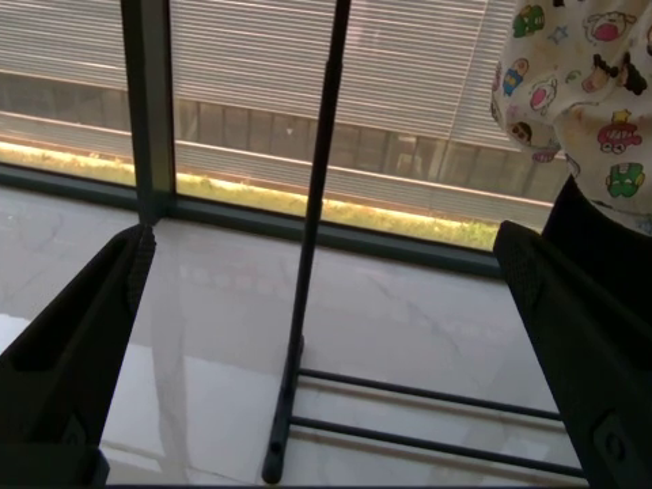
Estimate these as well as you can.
What's the z-distance of the spot at pixel (260, 147) from the camera? Roughly 1.39 metres.
Camera distance of the spot at pixel (374, 469)? 0.72 metres or so.
Guess how far the spot at pixel (372, 182) is from the lens. About 1.39 metres.
what is distance between the spot at pixel (375, 197) and the spot at pixel (474, 216) Around 0.31 metres, point to point.
How far does the spot at pixel (298, 150) lie from the point of view of this shot? 1.39 metres.
What is the distance between the camera and the spot at pixel (375, 197)? The camera is 1.40 metres from the spot at pixel (375, 197).
Q: distance between the spot at pixel (372, 182) and the spot at pixel (260, 147)? Roughly 0.37 metres in a straight line.
